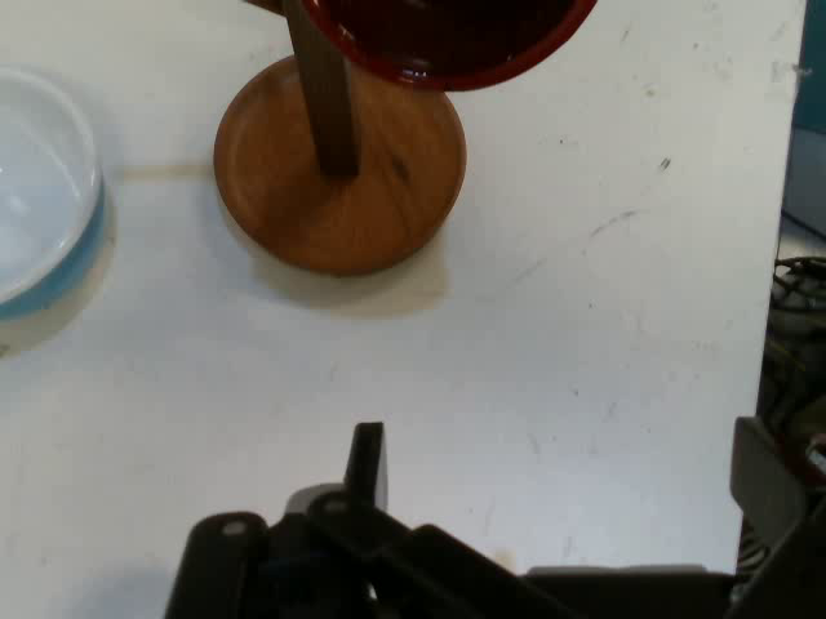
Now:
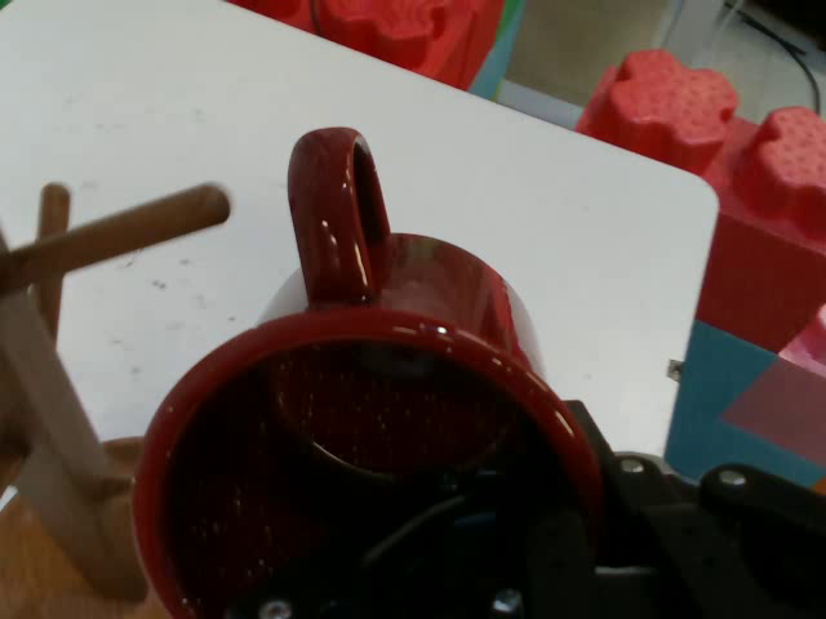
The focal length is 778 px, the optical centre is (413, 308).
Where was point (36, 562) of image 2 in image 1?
[263, 158]
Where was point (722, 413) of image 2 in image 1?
out of view
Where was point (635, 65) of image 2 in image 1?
out of view
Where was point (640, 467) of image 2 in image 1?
on the gripper
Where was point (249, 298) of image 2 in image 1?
out of view
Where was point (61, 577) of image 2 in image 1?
[287, 165]
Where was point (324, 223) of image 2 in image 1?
out of view
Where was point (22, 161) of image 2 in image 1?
out of view
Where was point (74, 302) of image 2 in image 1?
out of view
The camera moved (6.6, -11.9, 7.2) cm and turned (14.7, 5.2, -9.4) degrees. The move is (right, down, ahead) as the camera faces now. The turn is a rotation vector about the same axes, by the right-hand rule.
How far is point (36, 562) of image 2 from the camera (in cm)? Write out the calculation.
In image 1: (263, 158)
Lens distortion: small
Without the rotation = (263, 158) rotated by (-14.7, -5.2, 9.4) degrees = (202, 329)
Disparity in y = 329 − 562 = -233 px
Pixels from centre = 329 − 308 = 21 px
Depth = (focal length × move down − pixels from centre × move ahead) ÷ disparity = (778 × (-11.9) − 21 × 7.2) ÷ (-233) = (-9258.2 − 151.2) ÷ (-233) = -9409.4 ÷ (-233) = 40.4 cm
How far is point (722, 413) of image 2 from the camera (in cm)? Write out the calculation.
In image 1: out of view, so can't triangulate
Estimated depth ≈ 99.7 cm
